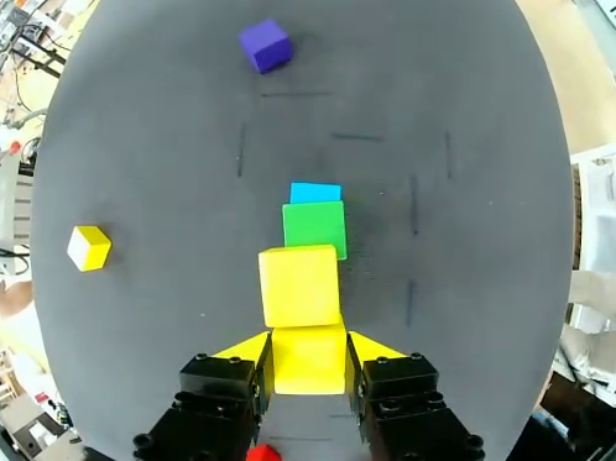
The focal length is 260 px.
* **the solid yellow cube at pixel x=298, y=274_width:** 3.0 cm.
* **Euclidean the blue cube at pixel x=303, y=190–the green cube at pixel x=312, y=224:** 3.7 cm.
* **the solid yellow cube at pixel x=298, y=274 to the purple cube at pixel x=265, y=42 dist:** 17.3 cm.
